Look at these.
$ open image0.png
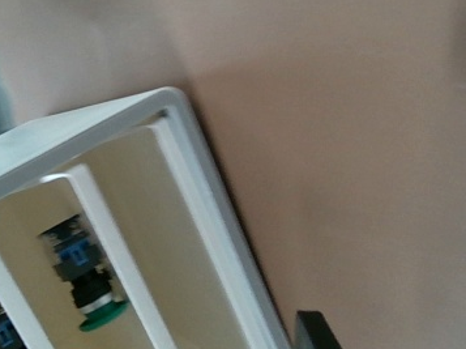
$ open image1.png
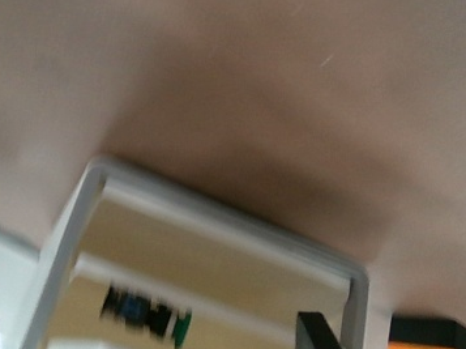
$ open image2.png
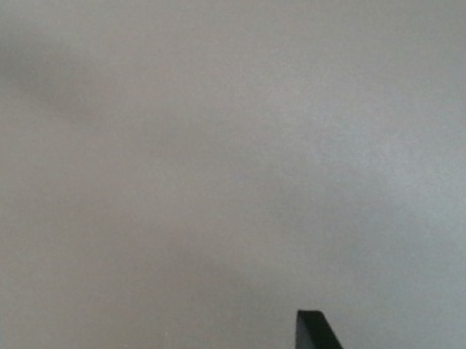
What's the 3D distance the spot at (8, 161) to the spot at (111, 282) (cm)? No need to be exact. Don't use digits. eleven centimetres
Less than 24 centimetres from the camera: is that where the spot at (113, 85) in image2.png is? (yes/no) no
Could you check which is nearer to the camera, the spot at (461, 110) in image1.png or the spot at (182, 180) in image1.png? the spot at (461, 110) in image1.png
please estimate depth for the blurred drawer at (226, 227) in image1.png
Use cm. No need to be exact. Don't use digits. forty-five centimetres
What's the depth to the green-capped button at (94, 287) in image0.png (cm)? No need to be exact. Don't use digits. thirty-six centimetres
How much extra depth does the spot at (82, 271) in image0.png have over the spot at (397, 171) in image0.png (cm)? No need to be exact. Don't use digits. eleven centimetres
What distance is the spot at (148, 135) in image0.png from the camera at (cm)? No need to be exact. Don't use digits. thirty-four centimetres
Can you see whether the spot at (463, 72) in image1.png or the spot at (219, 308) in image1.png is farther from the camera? the spot at (219, 308) in image1.png
